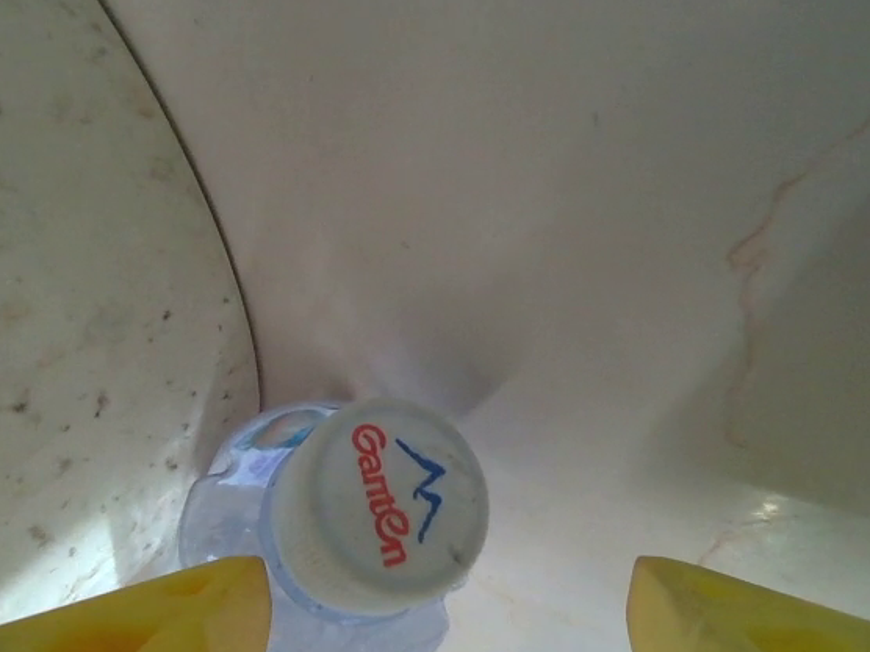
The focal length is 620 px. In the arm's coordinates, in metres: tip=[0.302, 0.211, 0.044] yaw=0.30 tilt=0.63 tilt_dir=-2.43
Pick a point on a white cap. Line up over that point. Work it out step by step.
White cap: at (390, 501)
Spot straight below the gripper: (539, 467)
Error right in the picture ≈ -0.009 m
Error up in the picture ≈ 0.016 m, after correcting for the viewing angle (in raw pixels, the point is below the landing spot)
Picture right, in the arm's axes = (cos(yaw), sin(yaw)) = (cos(0.30), sin(0.30)) = (0.955, 0.296)
Picture up, in the arm's axes = (-sin(yaw), cos(yaw)) = (-0.296, 0.955)
Move = error right × picture right + error up × picture up = -0.009 × (0.955, 0.296) + 0.016 × (-0.296, 0.955) = (-0.013, 0.013) m
Target = tip + move = (0.302, 0.211) + (-0.013, 0.013) = (0.289, 0.224) m
Length of the move = √((-0.013)² + 0.013²) = 0.018 m
Lined up already (within 0.02 m)? 0.018 < 0.02, so yes
